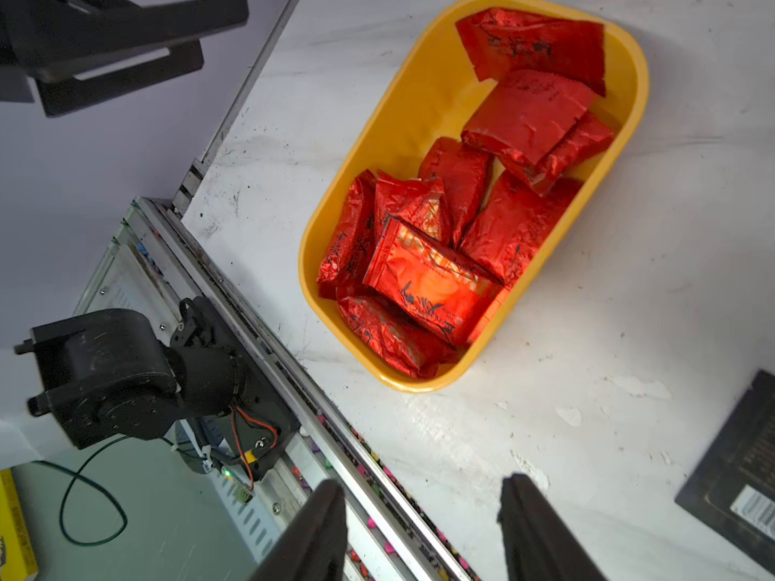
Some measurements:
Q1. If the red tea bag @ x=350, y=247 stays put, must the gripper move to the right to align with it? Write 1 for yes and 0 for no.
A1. 0

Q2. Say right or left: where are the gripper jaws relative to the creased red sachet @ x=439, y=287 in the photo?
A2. left

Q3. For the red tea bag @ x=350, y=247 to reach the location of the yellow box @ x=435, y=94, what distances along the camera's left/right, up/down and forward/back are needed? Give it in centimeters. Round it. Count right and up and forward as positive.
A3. (7, 12, 2)

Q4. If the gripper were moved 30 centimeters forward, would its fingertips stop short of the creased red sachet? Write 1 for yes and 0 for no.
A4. 0

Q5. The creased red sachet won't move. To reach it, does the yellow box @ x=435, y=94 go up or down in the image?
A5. down

